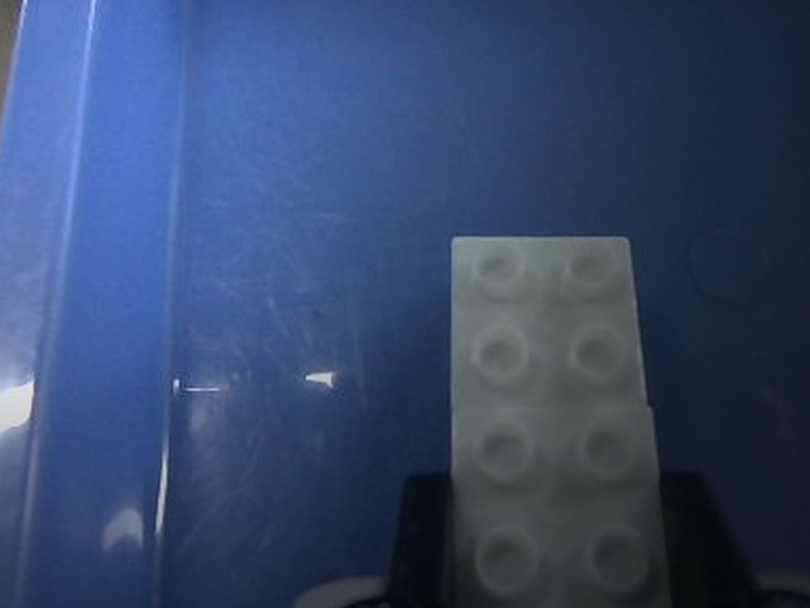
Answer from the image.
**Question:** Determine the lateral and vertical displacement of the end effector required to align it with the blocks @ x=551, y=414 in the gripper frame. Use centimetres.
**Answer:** left by 0.1, up by 2.2

